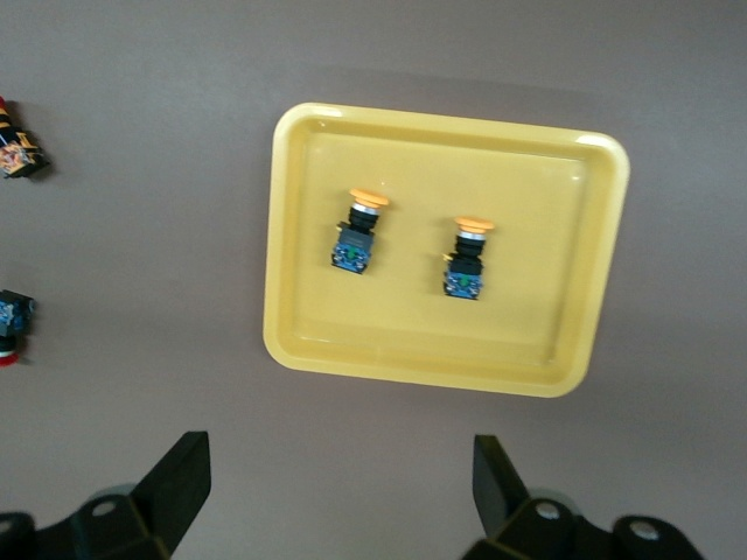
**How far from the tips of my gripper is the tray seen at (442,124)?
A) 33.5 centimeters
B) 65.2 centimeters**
A

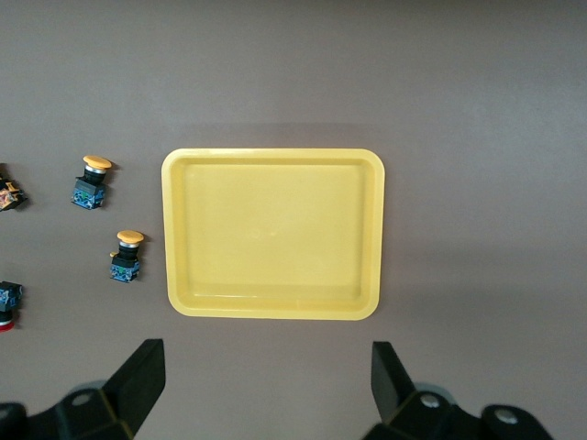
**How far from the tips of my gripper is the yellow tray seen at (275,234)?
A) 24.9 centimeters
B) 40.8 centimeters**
B

